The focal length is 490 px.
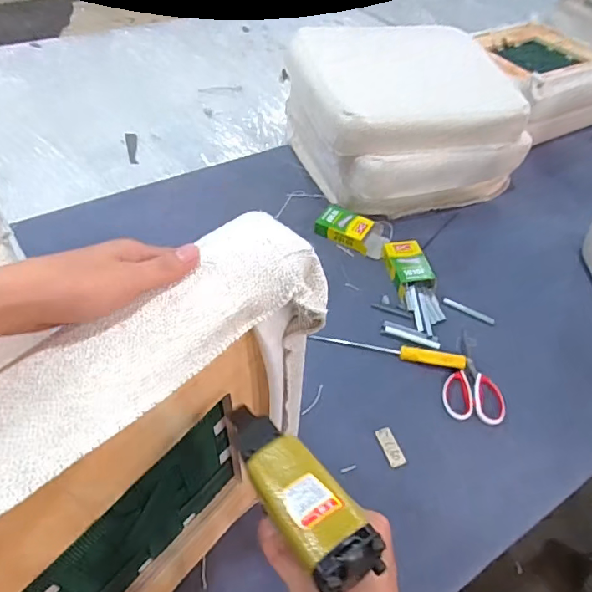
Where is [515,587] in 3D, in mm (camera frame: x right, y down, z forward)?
(580, 770, 1284)

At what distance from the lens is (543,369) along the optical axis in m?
0.88

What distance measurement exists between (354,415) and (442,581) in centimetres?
25.7

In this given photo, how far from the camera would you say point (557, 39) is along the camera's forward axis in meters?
1.42

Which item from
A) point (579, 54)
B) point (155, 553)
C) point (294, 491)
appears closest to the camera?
point (294, 491)

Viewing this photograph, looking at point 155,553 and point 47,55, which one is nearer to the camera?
point 155,553

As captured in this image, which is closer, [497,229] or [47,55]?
[497,229]

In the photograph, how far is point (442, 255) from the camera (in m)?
1.05

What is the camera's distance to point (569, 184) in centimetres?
117.9

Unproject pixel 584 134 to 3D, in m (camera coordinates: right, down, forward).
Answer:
(0.828, -0.463, 1.393)

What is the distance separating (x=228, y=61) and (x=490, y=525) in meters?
1.73

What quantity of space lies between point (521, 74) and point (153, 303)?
4.412 ft

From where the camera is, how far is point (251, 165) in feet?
3.82

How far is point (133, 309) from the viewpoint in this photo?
334mm

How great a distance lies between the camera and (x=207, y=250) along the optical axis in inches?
14.43

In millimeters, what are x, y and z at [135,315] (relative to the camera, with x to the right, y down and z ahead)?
(-109, 13, 330)

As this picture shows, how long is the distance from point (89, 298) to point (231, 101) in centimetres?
148.0

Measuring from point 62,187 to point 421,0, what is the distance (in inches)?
74.34

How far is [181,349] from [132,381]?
0.124 ft

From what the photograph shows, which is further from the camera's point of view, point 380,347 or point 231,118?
point 231,118

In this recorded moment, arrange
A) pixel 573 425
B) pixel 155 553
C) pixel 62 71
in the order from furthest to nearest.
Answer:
pixel 62 71
pixel 573 425
pixel 155 553

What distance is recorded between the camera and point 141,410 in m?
0.31

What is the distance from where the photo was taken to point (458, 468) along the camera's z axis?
0.76 metres
